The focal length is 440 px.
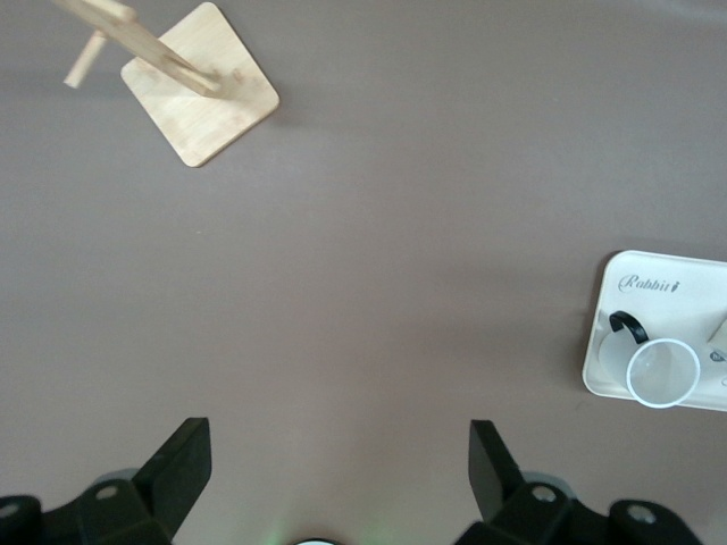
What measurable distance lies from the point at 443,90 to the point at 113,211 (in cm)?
50.1

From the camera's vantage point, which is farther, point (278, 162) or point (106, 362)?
point (106, 362)

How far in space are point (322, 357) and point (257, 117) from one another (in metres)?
0.35

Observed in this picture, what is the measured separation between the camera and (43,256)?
2.114 feet

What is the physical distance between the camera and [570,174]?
2.026ft

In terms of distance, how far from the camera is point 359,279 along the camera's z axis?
64.4 centimetres

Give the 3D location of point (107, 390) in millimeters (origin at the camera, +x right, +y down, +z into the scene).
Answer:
(-402, 174, 675)

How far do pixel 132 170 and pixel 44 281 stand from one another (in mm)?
216

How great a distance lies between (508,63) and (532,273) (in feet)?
0.96

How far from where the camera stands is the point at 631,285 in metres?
0.64

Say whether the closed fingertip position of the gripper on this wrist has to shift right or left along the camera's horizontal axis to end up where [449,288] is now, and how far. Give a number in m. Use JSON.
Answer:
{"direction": "right", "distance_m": 0.130}

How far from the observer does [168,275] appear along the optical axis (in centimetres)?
64.7

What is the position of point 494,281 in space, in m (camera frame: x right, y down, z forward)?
(0.186, 0.005, 0.642)

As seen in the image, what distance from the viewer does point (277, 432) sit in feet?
2.24

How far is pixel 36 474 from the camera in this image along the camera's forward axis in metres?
0.70

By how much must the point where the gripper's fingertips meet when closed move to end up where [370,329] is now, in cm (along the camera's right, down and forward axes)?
(1.6, 1.6, 49.1)

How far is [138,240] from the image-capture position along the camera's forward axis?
63.9 cm

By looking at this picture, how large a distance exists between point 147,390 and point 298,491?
0.933 ft

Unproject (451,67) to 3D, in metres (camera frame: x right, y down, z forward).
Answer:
(0.115, -0.287, 0.598)

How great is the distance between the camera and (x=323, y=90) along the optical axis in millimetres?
604

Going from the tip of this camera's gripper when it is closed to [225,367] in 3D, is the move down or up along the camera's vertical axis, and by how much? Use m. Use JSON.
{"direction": "down", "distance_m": 0.075}

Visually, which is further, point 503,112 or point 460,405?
point 460,405

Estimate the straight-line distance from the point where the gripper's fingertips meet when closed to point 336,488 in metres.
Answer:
0.60

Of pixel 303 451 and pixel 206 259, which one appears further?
pixel 303 451

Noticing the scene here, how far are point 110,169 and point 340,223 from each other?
0.34m
